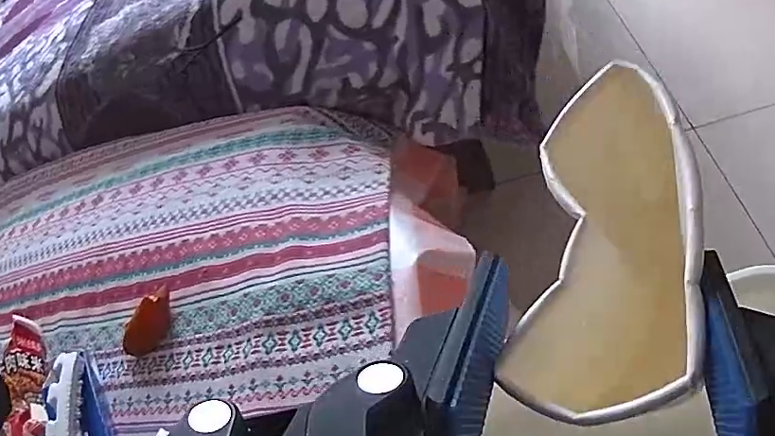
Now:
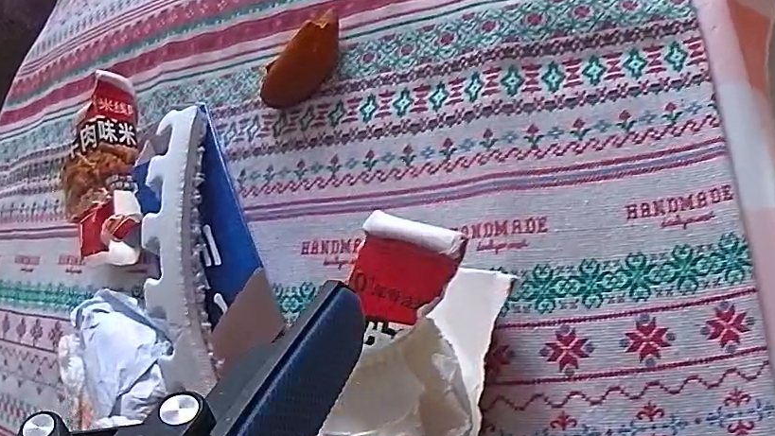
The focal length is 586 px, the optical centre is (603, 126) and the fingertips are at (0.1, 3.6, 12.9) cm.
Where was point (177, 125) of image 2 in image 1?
[65, 364]
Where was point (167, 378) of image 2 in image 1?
out of view
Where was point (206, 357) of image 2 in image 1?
out of view
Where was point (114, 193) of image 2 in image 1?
[30, 405]
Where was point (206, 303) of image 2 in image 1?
out of view
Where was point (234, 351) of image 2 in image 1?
out of view
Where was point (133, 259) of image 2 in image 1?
out of view
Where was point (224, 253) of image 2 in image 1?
out of view
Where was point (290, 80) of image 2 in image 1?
[139, 338]
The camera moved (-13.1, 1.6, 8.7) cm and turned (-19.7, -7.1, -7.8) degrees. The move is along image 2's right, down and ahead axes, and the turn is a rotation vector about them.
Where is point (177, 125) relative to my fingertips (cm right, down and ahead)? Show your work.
Match in image 1: (65, 364)
Lens distortion: too large to triangulate
Depth by eye: about 20.8 cm
Right of the camera: about -18.8 cm
Down from the camera: about -0.1 cm
Offset = (right, down, depth) - fingertips = (-18.8, -0.1, 20.8) - (0.1, 3.6, 12.9) = (-18.9, -3.7, 7.9) cm
Would the fingertips close on that exact spot? no
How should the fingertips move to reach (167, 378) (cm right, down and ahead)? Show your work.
Match in image 1: out of view, so can't triangulate
Depth by eye: about 15.9 cm
Right of the camera: about -16.4 cm
Down from the camera: about 9.5 cm
Offset = (right, down, depth) - fingertips = (-16.4, 9.5, 15.9) - (0.1, 3.6, 12.9) = (-16.5, 5.9, 3.0) cm
Would the fingertips close on that exact spot? no
